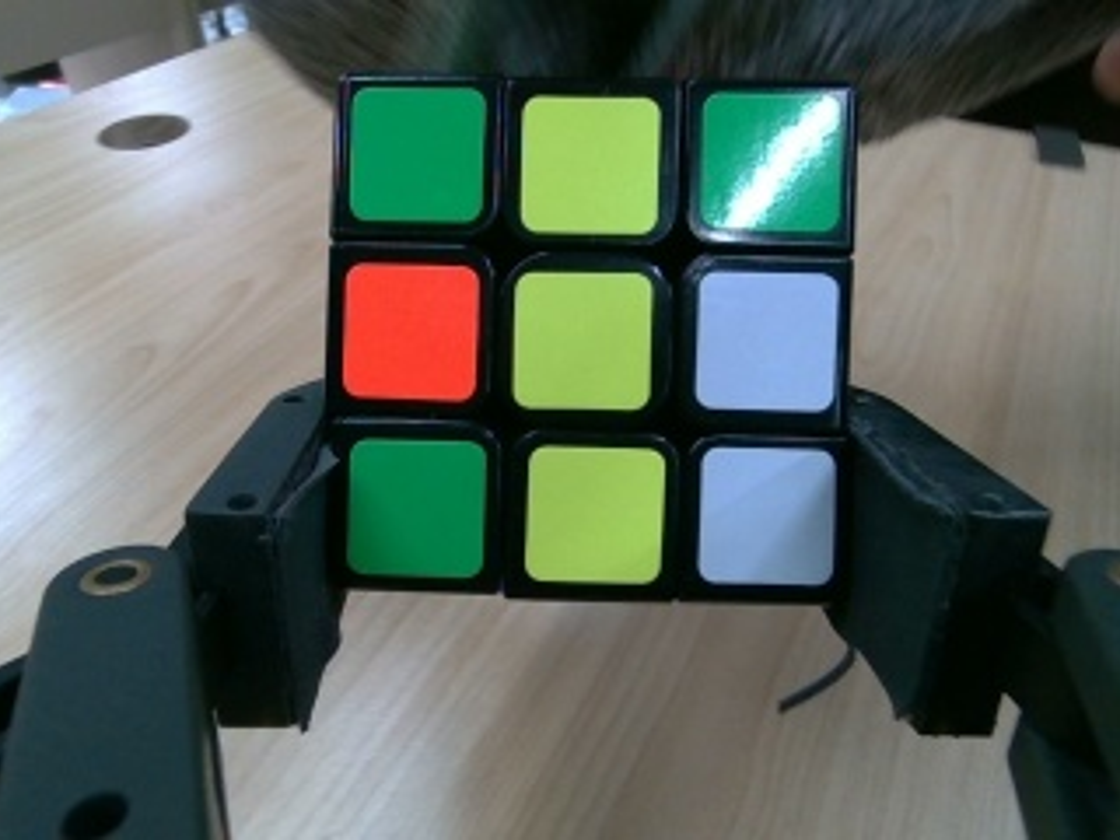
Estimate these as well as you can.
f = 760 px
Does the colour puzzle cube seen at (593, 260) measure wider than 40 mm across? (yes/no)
yes
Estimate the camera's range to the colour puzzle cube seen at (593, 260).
86 mm
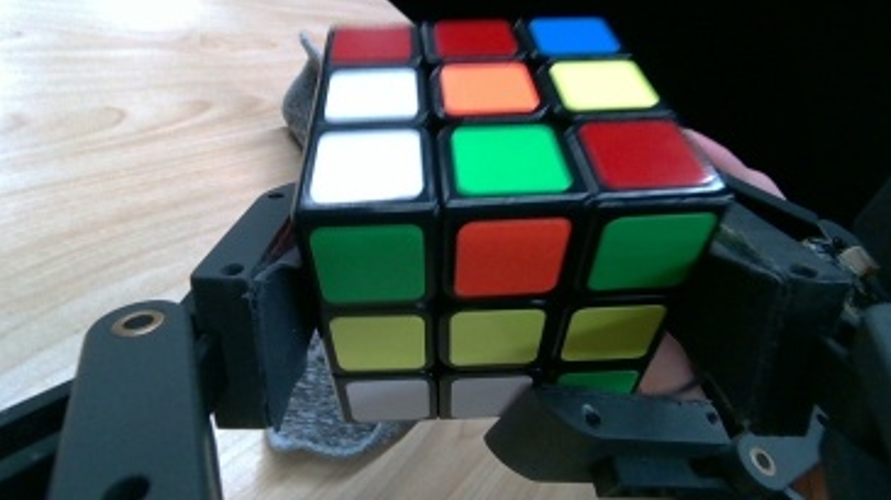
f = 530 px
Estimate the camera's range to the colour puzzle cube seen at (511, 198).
68 mm
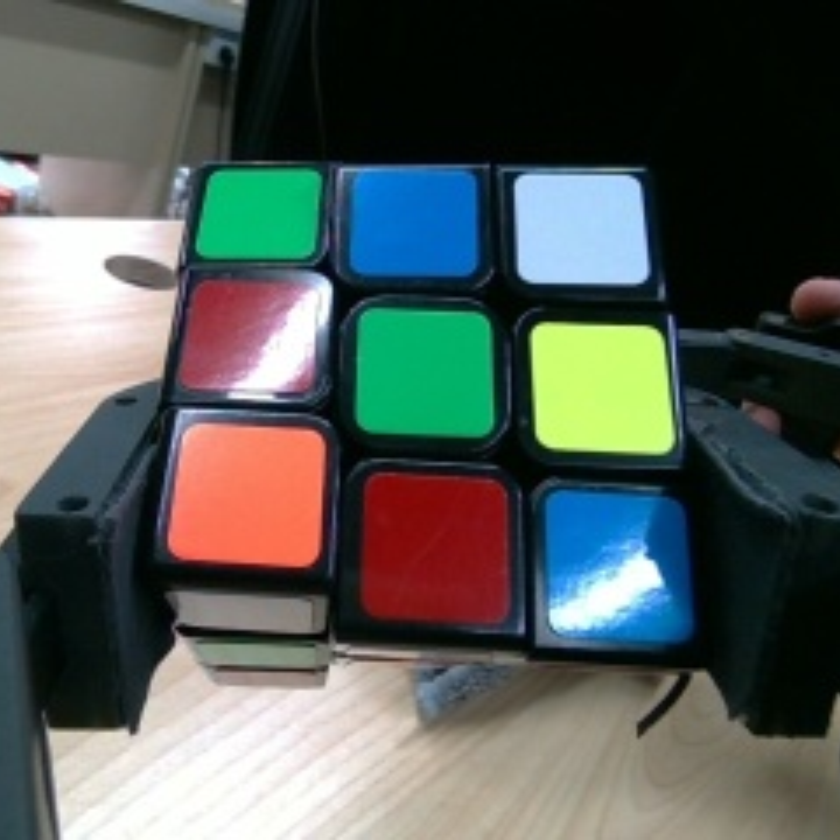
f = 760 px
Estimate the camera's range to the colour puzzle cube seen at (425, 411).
88 mm
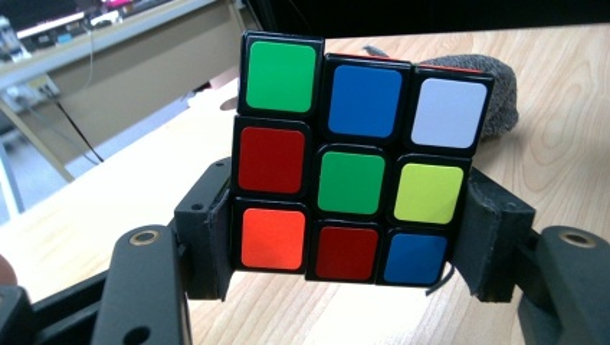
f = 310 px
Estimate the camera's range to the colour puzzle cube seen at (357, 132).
77 mm
